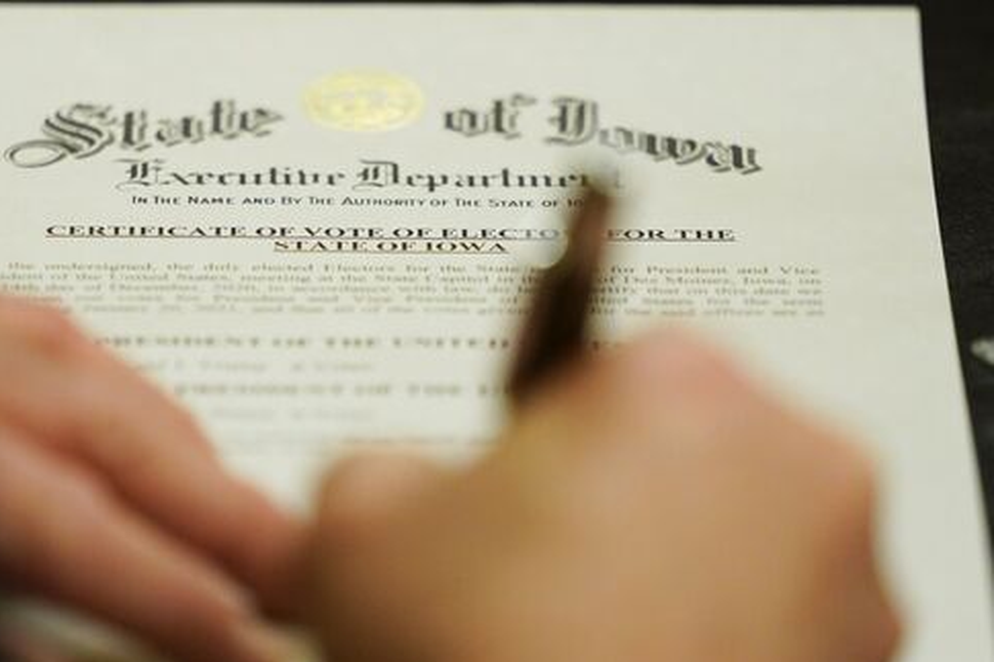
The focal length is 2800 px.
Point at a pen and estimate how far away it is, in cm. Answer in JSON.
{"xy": [560, 302], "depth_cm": 45.7}
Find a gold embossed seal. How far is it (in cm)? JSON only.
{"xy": [363, 101], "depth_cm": 58.9}
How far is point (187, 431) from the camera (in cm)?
52.0
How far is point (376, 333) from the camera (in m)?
0.539
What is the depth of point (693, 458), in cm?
46.9
